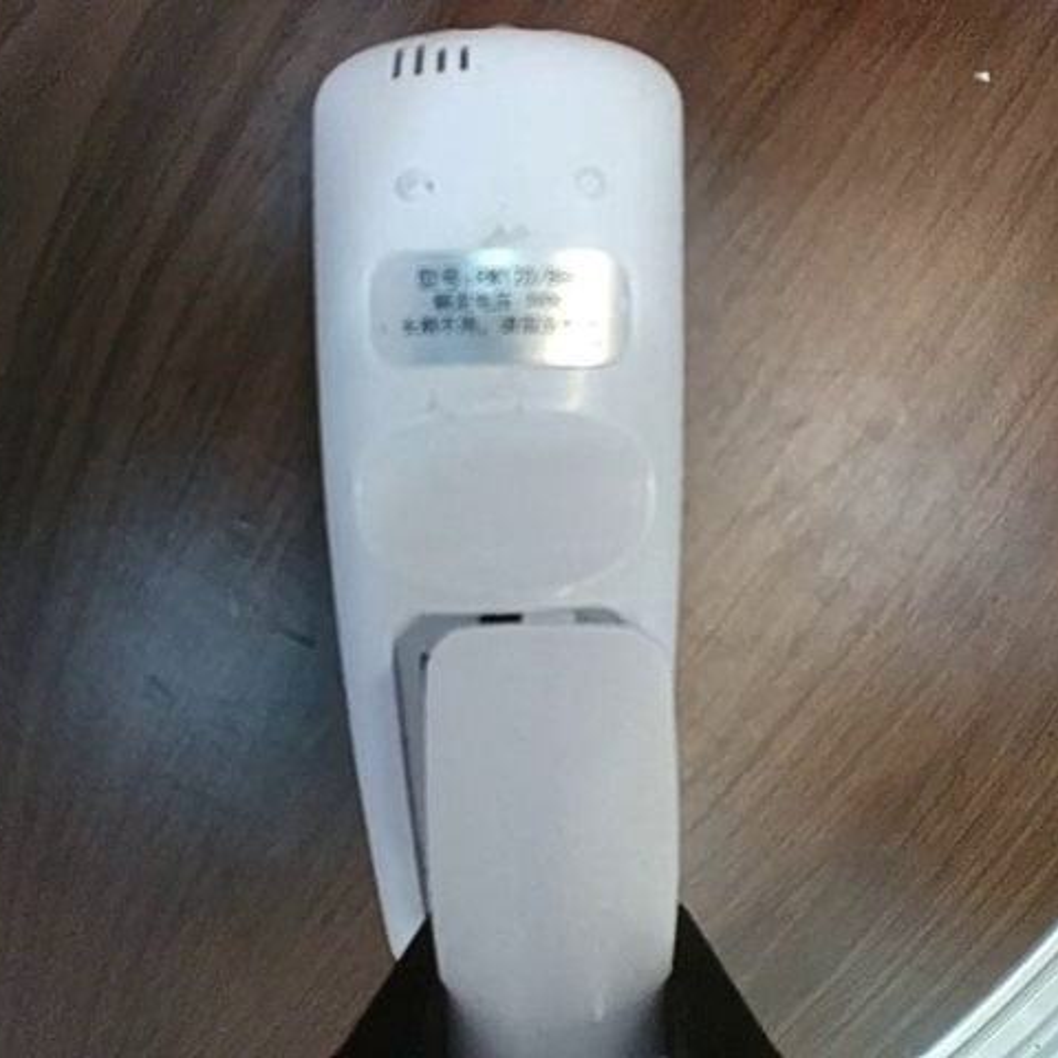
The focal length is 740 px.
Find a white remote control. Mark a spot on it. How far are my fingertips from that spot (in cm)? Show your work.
Where the fingertips would meet: at (558, 936), depth ~ 9.3 cm
White remote control: at (499, 287), depth ~ 7.2 cm
Forward = object depth - fingertip depth = 7.2 - 9.3 = -2.1 cm
Right of the fingertips ~ -0.6 cm
Down from the fingertips ~ -8.0 cm
Total distance = sqrt(forward**2 + right**2 + down**2) = sqrt((-2.1)**2 + (-0.6)**2 + (-8.0)**2) = 8.3 cm
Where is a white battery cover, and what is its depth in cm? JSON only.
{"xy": [543, 838], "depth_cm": 7.0}
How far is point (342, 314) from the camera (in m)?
0.076
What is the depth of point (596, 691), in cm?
7.6
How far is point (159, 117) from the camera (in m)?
0.081
